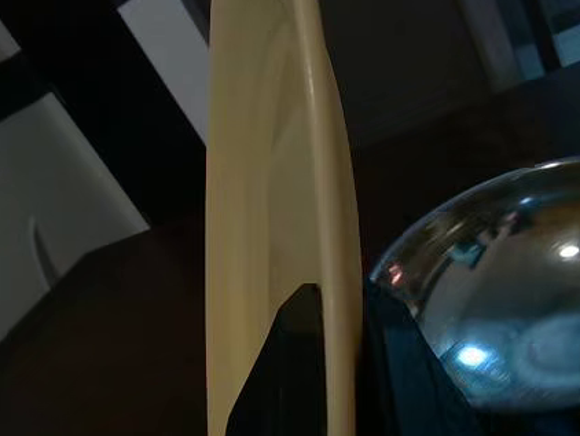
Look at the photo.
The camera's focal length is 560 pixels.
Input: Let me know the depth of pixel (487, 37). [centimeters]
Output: Approximately 100.1 centimeters.
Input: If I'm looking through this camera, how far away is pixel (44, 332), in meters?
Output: Approximately 0.714 meters.
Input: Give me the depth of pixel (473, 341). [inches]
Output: Approximately 10.6 inches.
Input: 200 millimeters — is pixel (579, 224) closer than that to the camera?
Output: Nope.
